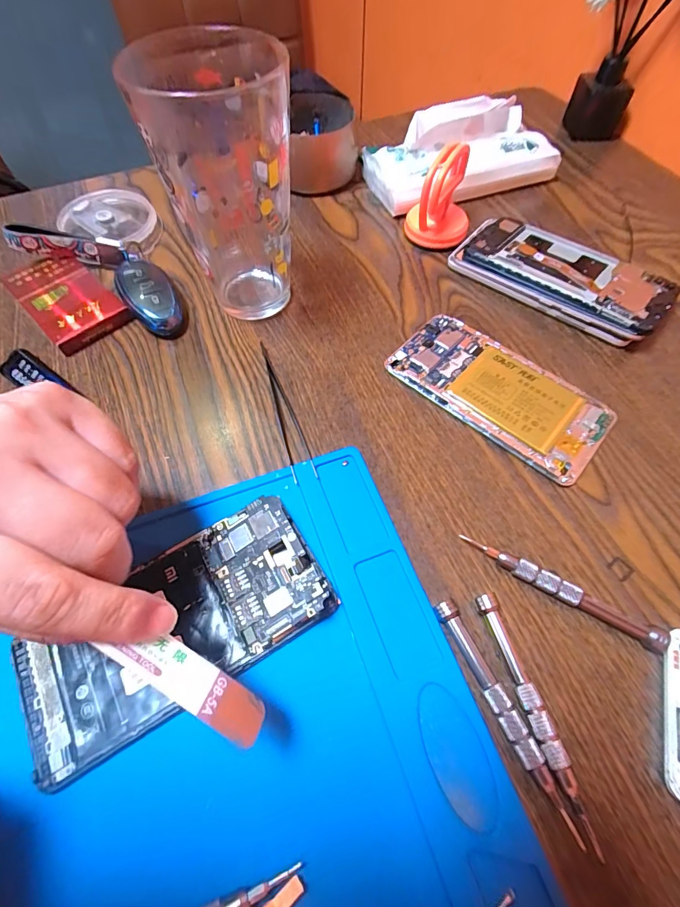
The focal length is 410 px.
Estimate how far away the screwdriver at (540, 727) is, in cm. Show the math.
Edges: (485, 594), (598, 859)
Actual size across the line of sight ≈ 13.1 cm
Apparent size = sqrt((598 - 485)^2 + (859 - 594)^2) = 288 px
Distance from the camera = focal length * actual size / apparent size = 410 * 13.1 / 288 = 18.6 cm
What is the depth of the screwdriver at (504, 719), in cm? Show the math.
Edges: (442, 601), (583, 847)
Actual size across the line of sight ≈ 13.0 cm
Apparent size = sqrt((583 - 442)^2 + (847 - 601)^2) = 284 px
Distance from the camera = focal length * actual size / apparent size = 410 * 13.0 / 284 = 18.8 cm
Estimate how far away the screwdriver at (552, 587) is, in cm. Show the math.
Edges: (458, 535), (668, 645)
Actual size across the line of sight ≈ 12.3 cm
Apparent size = sqrt((668 - 458)^2 + (645 - 535)^2) = 237 px
Distance from the camera = focal length * actual size / apparent size = 410 * 12.3 / 237 = 21.3 cm
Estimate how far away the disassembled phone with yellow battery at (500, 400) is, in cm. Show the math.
Edges: (411, 336), (594, 454)
Actual size across the line of sight ≈ 14.7 cm
Apparent size = sqrt((594 - 411)^2 + (454 - 336)^2) = 218 px
Distance from the camera = focal length * actual size / apparent size = 410 * 14.7 / 218 = 27.6 cm
